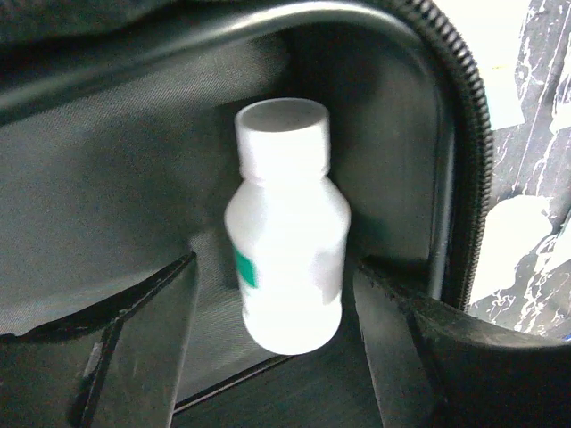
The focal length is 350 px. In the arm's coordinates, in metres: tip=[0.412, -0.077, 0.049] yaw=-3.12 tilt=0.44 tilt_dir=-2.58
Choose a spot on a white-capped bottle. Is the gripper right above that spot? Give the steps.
White-capped bottle: at (288, 216)
Going straight down, the gripper lands at: (274, 260)
Error right in the image ≈ 0.000 m
Error up in the image ≈ 0.035 m
Image right, in the arm's axes = (cos(yaw), sin(yaw)) = (cos(-3.12), sin(-3.12)) = (-1.000, -0.022)
Image up, in the arm's axes = (-sin(yaw), cos(yaw)) = (0.022, -1.000)
Move = error right × image right + error up × image up = 0.000 × (-1.000, -0.022) + 0.035 × (0.022, -1.000) = (0.001, -0.035) m
New position = tip + move = (0.412, -0.077) + (0.001, -0.035) = (0.413, -0.112) m
Length of the move = √(0.001² + (-0.035)²) = 0.035 m
Lined up (within 0.02 m)? 0.035 ≥ 0.02, so no
